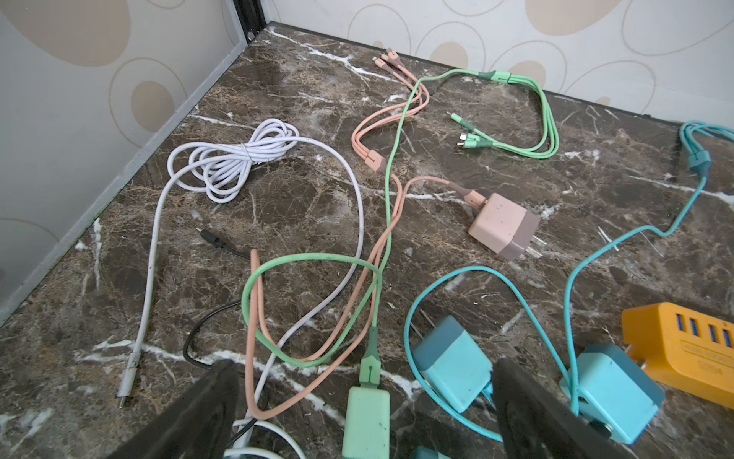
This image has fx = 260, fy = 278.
[request] Could you estimate how far the pale green plug seen at 365,421 is from the camera? Use cm. Tell me briefly.
[reply] I'd say 15.2 cm.
[request] Given the spot at pixel 654,217 and the pink charger seen at 505,227, return the one closer to the camera. Tell me briefly.
[reply] I'd say the pink charger seen at 505,227.
[request] Give the depth of the spot at pixel 103,191 relative to the camera. Use cm. Tell me briefly.
[reply] Roughly 30.4 cm.
